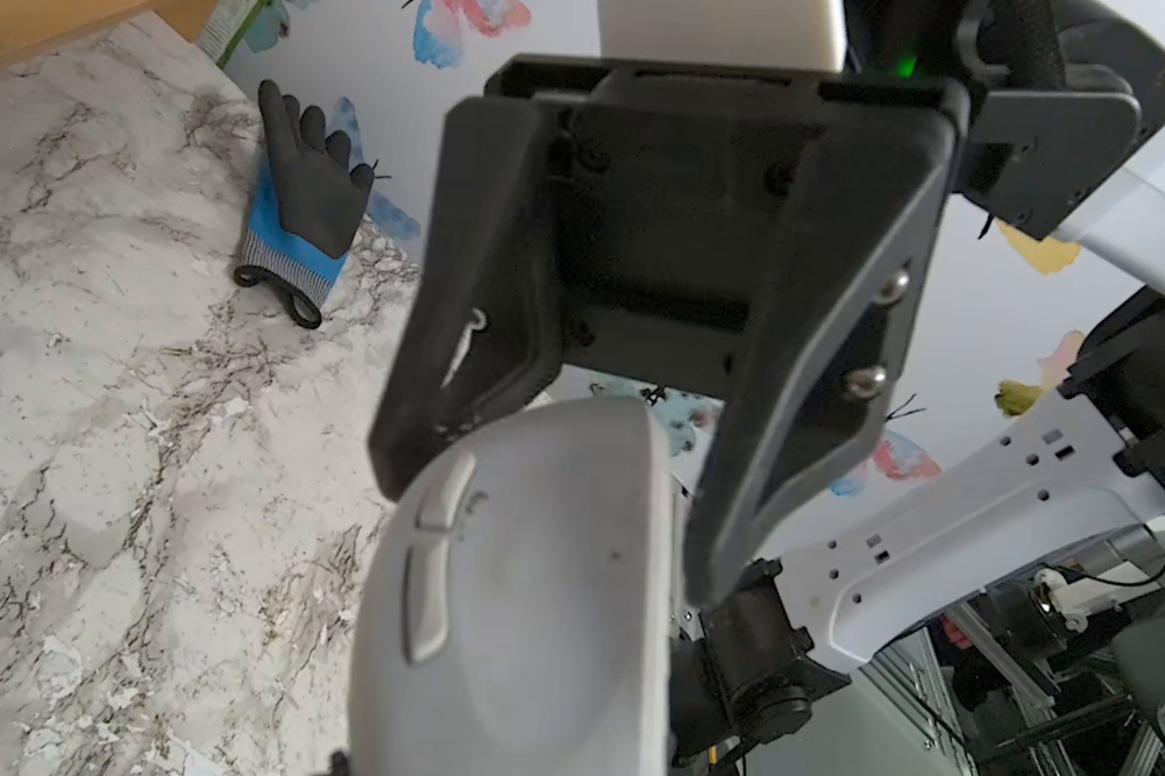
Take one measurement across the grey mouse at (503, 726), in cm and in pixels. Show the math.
Physical size ≈ 3.0 cm
Edge pixels: (349, 724), (667, 729)
Size in pixels = sqrt((667 - 349)^2 + (729 - 724)^2) = 318 px
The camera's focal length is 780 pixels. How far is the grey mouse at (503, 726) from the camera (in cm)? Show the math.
Depth = focal length * physical size / size in pixels = 780 * 3.0 / 318 = 7.4 cm
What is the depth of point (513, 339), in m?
0.164
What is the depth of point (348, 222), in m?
0.654
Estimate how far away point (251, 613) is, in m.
0.406
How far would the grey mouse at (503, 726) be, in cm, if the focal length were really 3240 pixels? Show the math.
Depth = focal length * physical size / size in pixels = 3240 * 3.0 / 318 = 30.6 cm
